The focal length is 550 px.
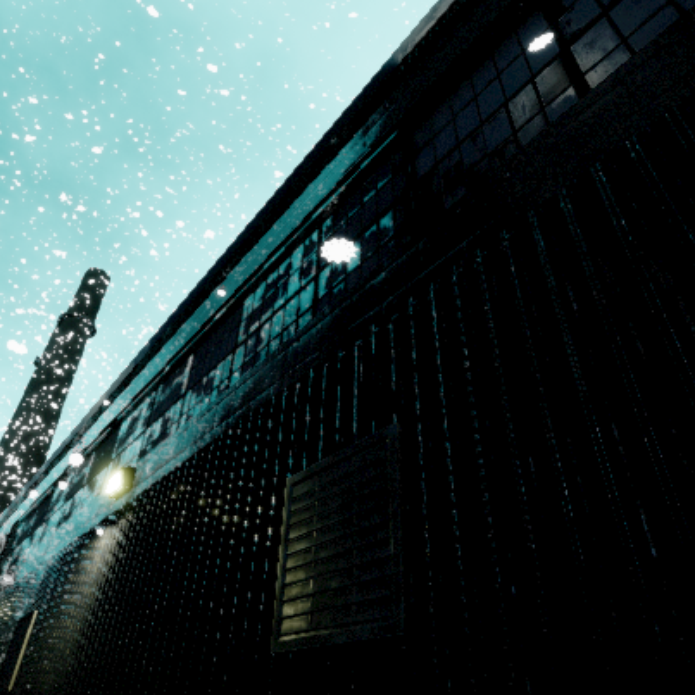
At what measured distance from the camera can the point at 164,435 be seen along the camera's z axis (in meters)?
6.58

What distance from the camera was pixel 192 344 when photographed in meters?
6.97

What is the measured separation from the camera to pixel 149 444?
6952 mm

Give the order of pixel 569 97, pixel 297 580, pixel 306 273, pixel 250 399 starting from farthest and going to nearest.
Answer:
pixel 306 273 > pixel 250 399 > pixel 569 97 > pixel 297 580

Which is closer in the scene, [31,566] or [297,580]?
[297,580]

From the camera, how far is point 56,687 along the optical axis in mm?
5480

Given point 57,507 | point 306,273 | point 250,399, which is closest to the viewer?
point 250,399

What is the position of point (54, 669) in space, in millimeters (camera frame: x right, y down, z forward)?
(-3279, 3588, 5756)

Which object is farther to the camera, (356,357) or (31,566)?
(31,566)

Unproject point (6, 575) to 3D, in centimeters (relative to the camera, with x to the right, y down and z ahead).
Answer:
(-724, 482, 1076)

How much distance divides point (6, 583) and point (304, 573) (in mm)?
10532

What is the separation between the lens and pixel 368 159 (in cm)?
492

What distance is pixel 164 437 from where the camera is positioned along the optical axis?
6.55 meters

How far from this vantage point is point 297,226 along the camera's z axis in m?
5.51

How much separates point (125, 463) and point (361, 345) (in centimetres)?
535

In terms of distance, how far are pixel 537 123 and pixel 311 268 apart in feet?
7.64

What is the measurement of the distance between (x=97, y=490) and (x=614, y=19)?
827cm

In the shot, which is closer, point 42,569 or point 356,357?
point 356,357

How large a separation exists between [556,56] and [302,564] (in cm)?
337

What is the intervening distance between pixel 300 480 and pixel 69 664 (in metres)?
4.12

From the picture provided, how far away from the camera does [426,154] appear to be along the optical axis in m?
4.31

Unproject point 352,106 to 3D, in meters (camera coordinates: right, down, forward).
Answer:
(0.01, -2.27, 5.21)

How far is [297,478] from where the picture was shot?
3.47m
